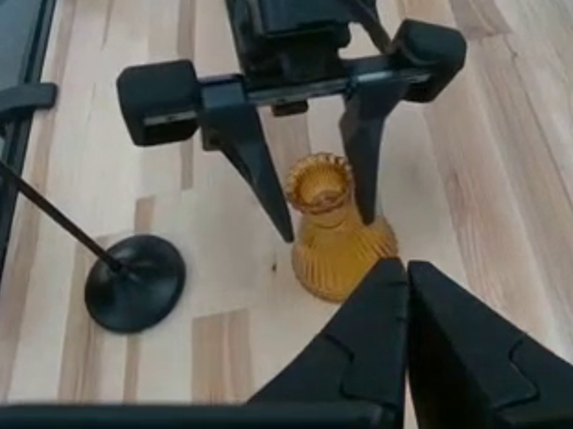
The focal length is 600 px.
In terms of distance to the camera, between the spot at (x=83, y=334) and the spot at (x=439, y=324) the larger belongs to the spot at (x=83, y=334).
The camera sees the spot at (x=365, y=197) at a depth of 331 mm.
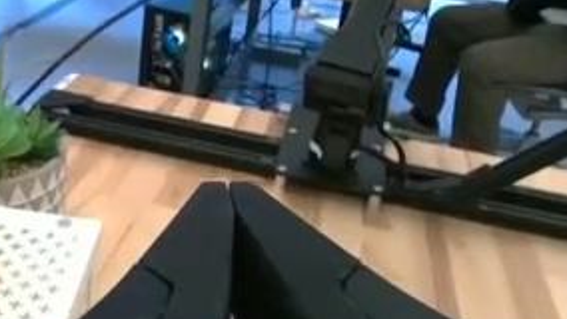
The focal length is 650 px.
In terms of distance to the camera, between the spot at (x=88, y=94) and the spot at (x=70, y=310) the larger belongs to the spot at (x=88, y=94).
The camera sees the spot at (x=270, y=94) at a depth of 2697 mm.
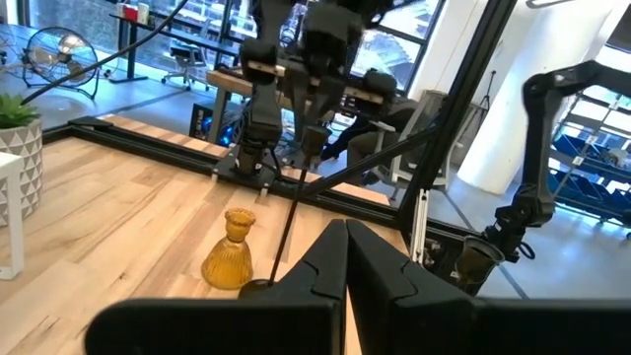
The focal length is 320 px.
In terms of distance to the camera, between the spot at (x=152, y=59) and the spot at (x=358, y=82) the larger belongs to the spot at (x=152, y=59).
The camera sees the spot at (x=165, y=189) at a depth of 583 mm.
